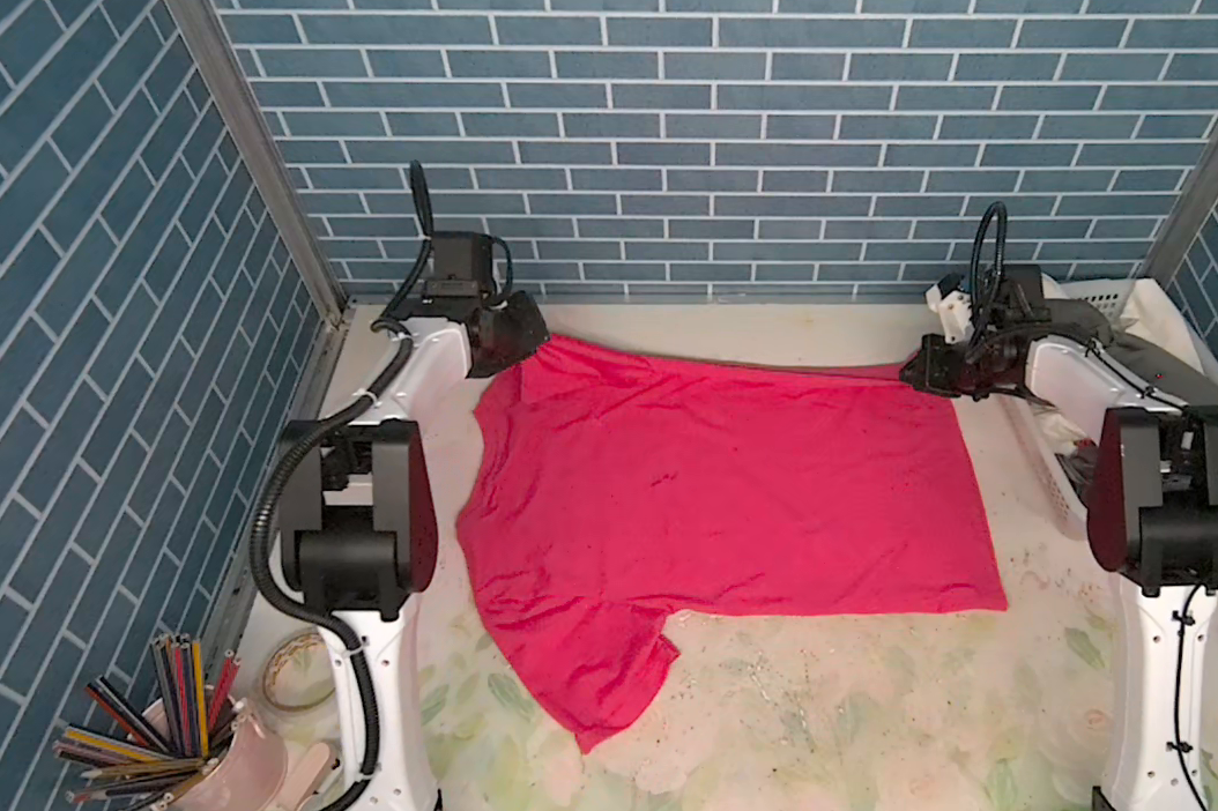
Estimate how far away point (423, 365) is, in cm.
69.1
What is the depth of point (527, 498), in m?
1.013
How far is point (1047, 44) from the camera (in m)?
0.976
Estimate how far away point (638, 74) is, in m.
0.998
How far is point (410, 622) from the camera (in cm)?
63.2
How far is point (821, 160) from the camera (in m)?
1.084
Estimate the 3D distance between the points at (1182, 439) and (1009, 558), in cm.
35.0
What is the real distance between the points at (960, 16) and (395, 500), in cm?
78.1
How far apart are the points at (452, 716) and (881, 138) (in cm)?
82.7
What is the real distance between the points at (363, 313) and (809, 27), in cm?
73.8
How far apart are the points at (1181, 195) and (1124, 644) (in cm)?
72.8
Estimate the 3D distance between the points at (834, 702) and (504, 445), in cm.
49.9
